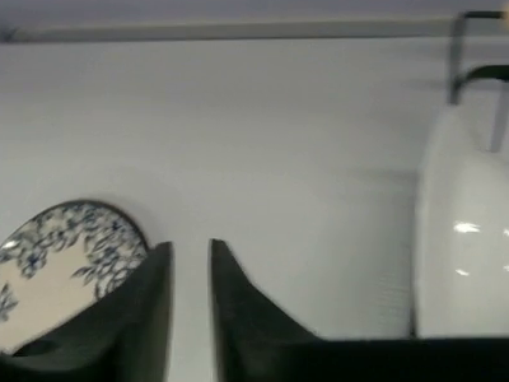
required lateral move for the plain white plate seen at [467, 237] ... right
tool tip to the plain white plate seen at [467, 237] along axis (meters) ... 0.071
